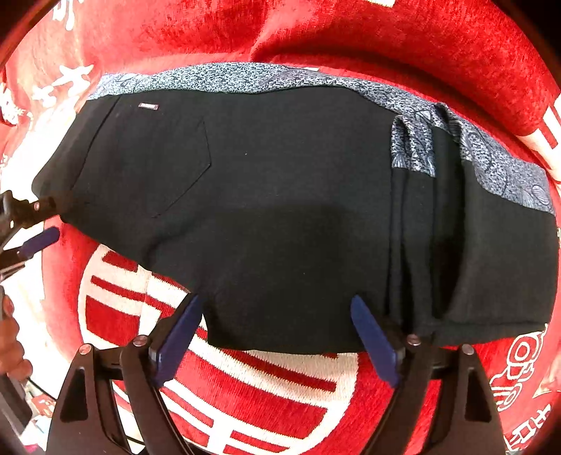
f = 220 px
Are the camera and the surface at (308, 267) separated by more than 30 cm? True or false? false
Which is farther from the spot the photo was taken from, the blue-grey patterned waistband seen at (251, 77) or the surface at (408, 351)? blue-grey patterned waistband seen at (251, 77)
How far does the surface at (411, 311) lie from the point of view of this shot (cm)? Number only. 10.3
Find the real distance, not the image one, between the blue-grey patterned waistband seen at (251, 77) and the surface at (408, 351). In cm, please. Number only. 21.2
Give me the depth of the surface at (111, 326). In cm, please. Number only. 14.7
